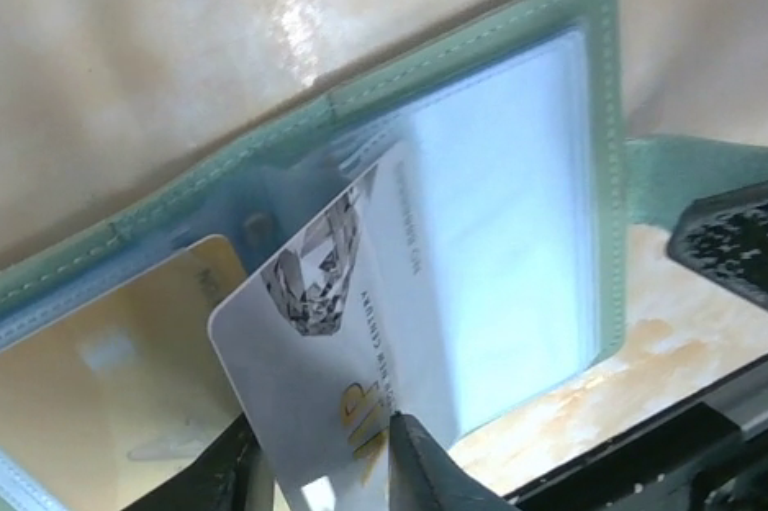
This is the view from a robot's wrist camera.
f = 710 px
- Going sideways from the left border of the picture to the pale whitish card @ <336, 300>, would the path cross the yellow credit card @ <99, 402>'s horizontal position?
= yes
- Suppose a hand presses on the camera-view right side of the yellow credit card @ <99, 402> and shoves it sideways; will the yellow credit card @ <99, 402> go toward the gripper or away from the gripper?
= away from the gripper
